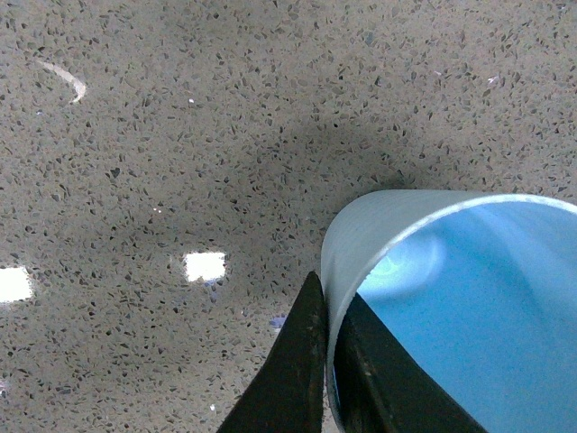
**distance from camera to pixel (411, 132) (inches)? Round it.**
6 in

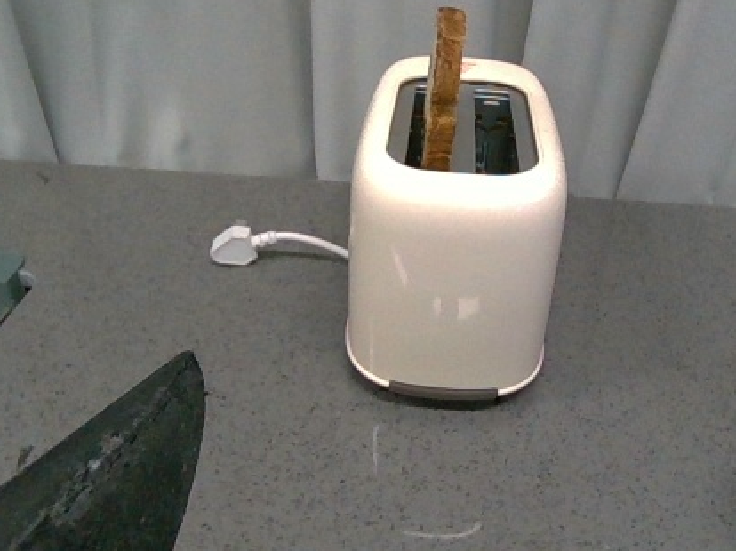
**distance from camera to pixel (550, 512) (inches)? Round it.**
16 in

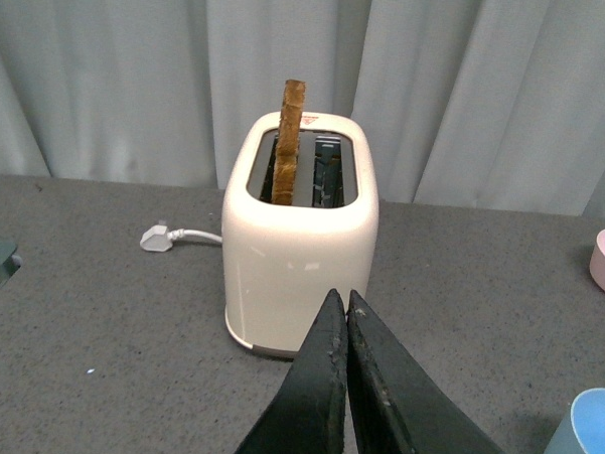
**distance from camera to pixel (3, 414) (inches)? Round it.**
13 in

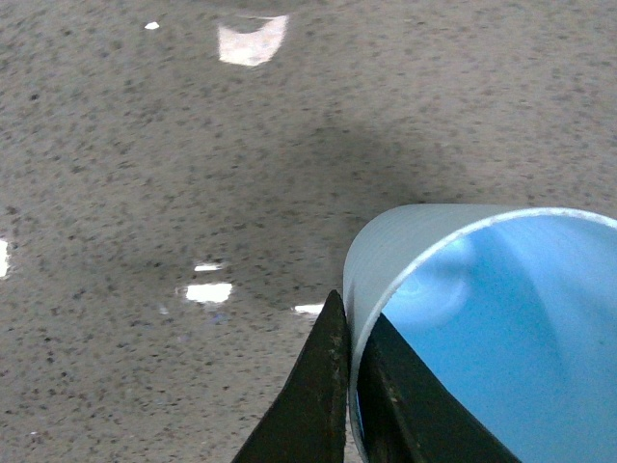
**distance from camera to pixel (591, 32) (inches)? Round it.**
7 in

